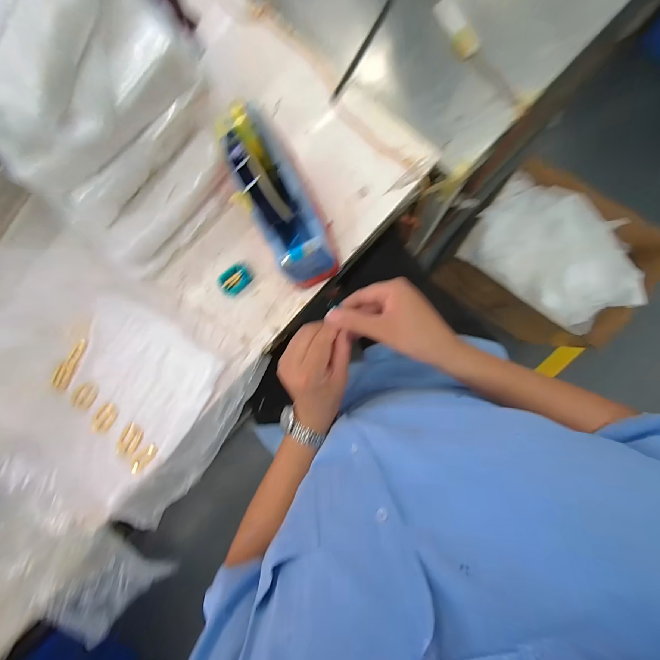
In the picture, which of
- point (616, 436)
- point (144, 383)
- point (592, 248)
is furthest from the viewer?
point (592, 248)

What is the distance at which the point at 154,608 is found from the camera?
1.311 m

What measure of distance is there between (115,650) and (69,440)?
150.5 cm

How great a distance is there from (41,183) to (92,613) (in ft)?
2.150

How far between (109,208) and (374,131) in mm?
361

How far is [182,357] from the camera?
420 millimetres

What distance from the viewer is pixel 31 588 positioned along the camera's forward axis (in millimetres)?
461

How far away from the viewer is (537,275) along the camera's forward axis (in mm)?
729

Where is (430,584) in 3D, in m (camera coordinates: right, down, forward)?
(0.062, 0.156, 0.174)

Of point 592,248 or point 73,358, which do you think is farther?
point 592,248

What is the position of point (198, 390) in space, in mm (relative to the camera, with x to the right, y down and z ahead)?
(-193, 89, 414)

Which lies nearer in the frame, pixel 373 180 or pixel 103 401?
pixel 373 180

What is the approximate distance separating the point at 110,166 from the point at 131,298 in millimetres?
185

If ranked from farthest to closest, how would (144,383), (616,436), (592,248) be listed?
1. (592,248)
2. (144,383)
3. (616,436)

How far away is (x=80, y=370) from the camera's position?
0.463m

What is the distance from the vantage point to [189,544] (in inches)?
60.21

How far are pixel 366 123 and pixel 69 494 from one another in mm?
693

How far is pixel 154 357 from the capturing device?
43.2cm

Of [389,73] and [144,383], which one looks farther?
[144,383]

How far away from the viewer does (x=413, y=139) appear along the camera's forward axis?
0.366 m

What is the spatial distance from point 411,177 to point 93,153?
362mm

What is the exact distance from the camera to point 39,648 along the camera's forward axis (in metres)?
1.148

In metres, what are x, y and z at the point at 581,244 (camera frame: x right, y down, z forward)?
(0.608, -0.206, 0.685)
